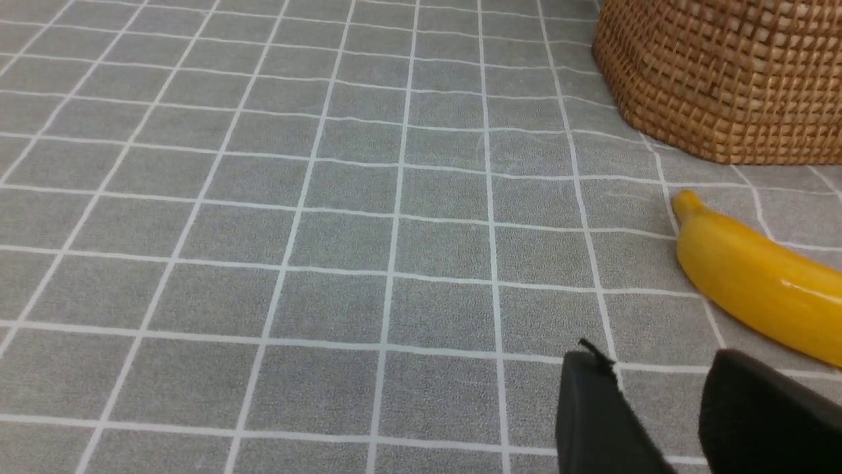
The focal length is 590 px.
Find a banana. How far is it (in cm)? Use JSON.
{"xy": [773, 288], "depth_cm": 23.9}
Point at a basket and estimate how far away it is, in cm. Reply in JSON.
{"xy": [720, 68], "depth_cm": 30.8}
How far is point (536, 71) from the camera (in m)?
0.40
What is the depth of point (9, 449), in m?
0.20
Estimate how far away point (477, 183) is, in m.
0.31
